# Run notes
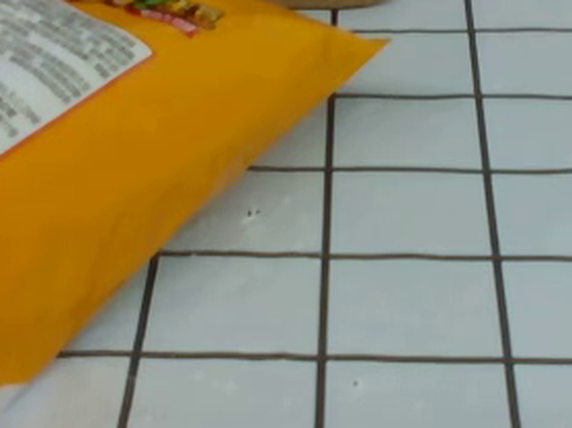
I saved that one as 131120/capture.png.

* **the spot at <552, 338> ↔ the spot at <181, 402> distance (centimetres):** 10
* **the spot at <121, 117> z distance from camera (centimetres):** 29
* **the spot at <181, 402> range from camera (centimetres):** 30
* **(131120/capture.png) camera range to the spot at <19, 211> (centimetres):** 27
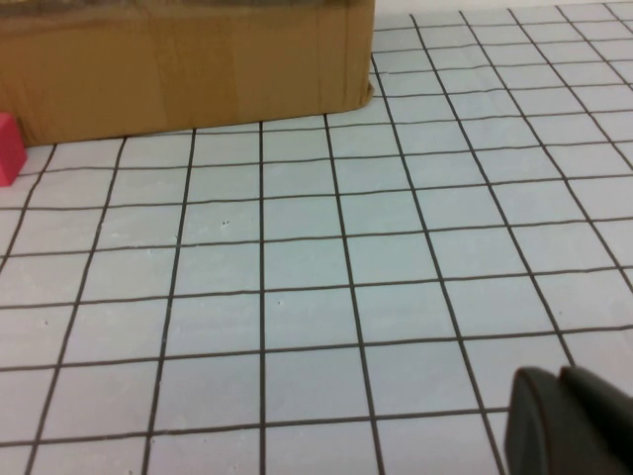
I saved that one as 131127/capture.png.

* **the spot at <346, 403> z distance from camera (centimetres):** 27
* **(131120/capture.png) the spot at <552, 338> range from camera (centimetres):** 32
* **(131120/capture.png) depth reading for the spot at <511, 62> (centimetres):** 41
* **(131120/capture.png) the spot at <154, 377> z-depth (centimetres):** 31
